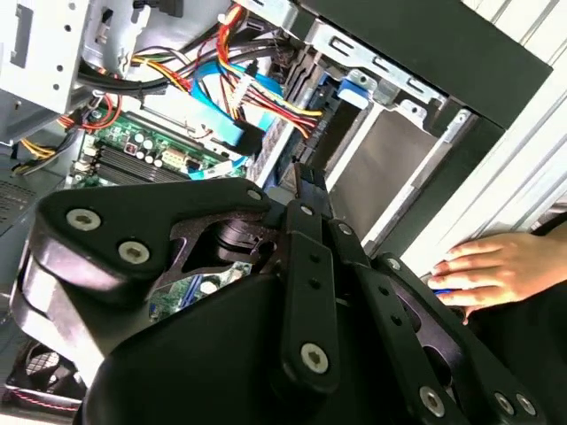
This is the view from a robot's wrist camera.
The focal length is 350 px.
The 3D distance between pixel (77, 304) and pixel (89, 109) comes to 305 millimetres.
From pixel (118, 170) to pixel (316, 289) it is 328 millimetres.
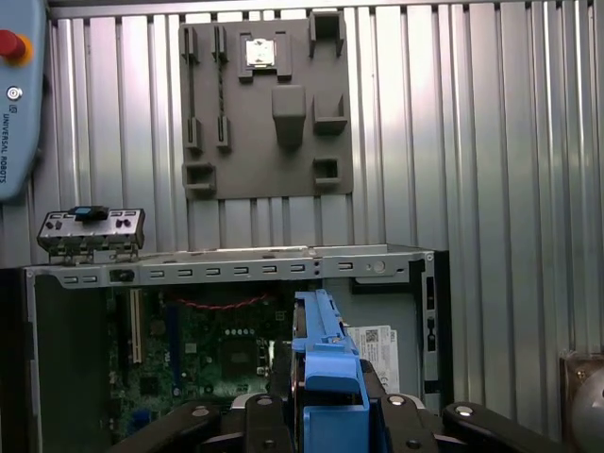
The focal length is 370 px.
The 3D distance between pixel (186, 306) and pixel (549, 202) comes to 474 millimetres.
From pixel (69, 392) to pixel (491, 204) it is 514 millimetres.
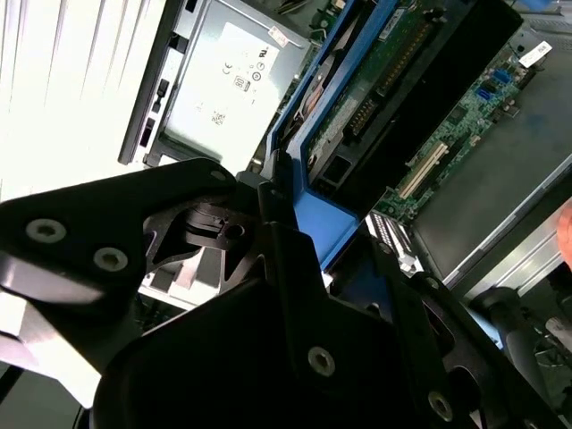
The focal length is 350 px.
The 3D distance between pixel (53, 195) and pixel (354, 123) comes to 94 millimetres.
From pixel (198, 239) to pixel (107, 111) it is 223 millimetres.
